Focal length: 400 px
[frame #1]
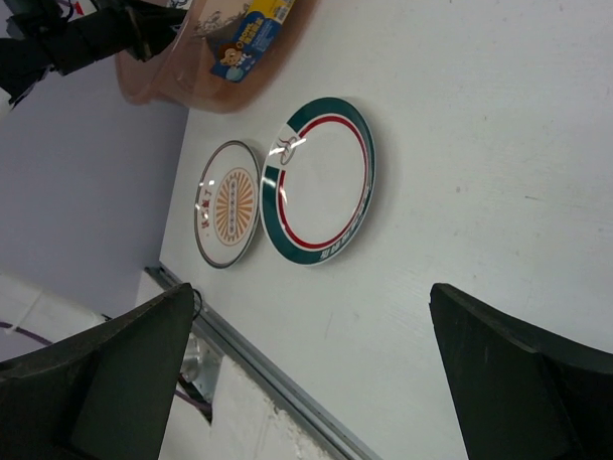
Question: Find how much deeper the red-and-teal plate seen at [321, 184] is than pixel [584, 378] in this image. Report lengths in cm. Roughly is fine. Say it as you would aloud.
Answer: Forty-two centimetres

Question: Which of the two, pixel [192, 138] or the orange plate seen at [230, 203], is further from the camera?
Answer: Pixel [192, 138]

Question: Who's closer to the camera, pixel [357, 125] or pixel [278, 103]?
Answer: Pixel [357, 125]

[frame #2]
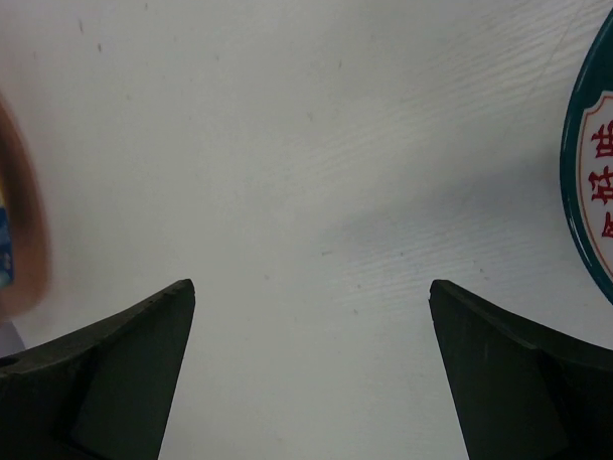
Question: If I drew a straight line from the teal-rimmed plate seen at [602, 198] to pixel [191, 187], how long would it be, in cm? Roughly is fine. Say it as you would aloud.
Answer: Twenty-six centimetres

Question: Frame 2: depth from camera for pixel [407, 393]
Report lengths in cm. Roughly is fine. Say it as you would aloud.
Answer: Twenty-six centimetres

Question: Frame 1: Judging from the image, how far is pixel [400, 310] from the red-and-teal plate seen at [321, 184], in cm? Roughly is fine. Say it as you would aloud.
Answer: Eighteen centimetres

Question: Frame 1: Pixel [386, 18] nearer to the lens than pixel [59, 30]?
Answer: Yes

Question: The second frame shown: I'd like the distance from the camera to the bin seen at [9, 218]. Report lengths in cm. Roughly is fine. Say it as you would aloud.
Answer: Forty-five centimetres

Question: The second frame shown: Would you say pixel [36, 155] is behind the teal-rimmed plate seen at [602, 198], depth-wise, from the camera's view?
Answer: Yes

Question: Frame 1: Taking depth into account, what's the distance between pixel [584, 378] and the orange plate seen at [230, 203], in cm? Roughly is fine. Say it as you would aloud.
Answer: Sixty centimetres

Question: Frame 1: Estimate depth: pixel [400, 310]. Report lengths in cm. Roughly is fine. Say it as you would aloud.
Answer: Thirty-eight centimetres

